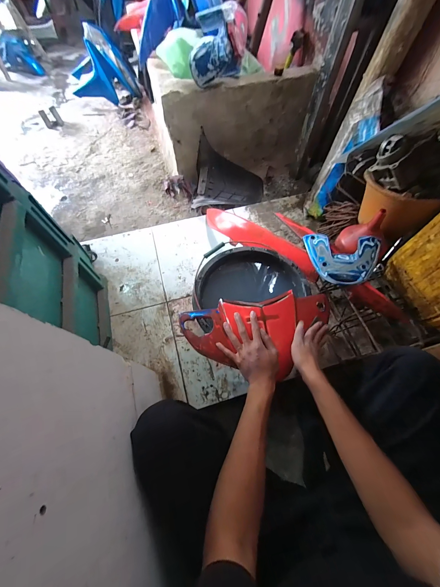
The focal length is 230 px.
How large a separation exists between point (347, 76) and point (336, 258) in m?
0.740

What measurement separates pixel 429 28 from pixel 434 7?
0.115ft

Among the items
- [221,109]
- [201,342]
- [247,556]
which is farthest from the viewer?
[221,109]

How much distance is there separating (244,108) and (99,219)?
0.882 m

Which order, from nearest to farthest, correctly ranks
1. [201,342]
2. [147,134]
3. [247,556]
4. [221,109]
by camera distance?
[247,556] < [201,342] < [221,109] < [147,134]

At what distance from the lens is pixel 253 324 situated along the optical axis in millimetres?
541

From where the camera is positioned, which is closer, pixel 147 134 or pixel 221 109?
pixel 221 109

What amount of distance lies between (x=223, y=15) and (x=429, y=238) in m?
0.990

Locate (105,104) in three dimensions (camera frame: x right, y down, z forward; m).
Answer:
(-0.838, -1.380, 1.660)

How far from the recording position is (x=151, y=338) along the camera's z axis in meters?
0.822

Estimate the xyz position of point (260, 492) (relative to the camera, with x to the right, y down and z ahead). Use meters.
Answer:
(0.062, 0.309, 0.355)

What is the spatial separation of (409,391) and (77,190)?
1.646 metres

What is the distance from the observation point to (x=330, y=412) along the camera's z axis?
0.427m

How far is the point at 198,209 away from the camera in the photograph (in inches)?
43.89

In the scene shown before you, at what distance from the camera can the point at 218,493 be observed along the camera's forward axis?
0.346 m

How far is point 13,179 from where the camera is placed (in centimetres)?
50.6

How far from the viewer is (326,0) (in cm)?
86.0

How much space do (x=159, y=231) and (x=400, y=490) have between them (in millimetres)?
1045

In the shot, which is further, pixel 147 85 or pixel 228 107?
pixel 147 85

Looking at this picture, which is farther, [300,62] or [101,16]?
[101,16]

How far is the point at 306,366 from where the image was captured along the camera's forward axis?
0.479 meters

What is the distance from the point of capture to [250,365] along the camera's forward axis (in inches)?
19.84

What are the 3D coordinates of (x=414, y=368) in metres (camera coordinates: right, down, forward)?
(0.369, 0.142, 0.433)
